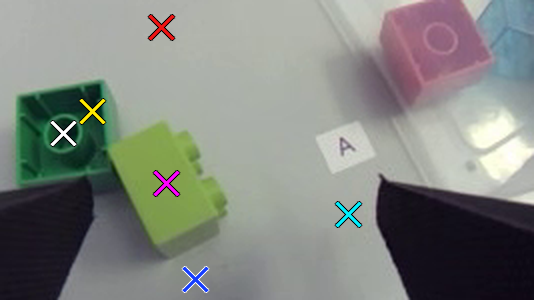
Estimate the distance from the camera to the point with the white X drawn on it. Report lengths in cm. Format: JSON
{"result_cm": 13.7}
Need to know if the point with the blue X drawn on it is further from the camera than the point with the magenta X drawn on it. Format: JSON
{"result": true}
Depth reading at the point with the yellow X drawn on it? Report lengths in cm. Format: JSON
{"result_cm": 14.6}
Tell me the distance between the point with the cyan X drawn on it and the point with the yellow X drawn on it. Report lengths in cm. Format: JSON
{"result_cm": 9.4}
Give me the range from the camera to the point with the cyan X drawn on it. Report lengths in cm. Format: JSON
{"result_cm": 15.3}
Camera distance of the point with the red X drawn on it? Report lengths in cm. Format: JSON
{"result_cm": 17.2}
